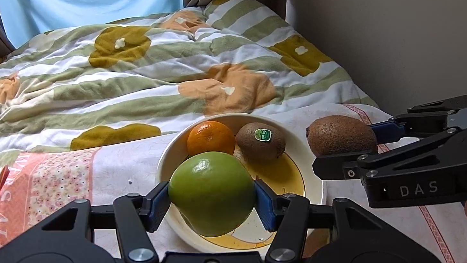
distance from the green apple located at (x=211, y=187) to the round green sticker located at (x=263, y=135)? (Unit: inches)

It comes to 7.3 in.

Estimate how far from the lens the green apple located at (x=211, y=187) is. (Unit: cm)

Maybe 12.2 cm.

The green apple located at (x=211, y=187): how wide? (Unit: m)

roughly 0.044 m

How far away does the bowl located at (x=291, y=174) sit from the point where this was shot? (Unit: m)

0.297 m, roughly.

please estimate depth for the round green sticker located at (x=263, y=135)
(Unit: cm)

About 29.4 cm from the camera.

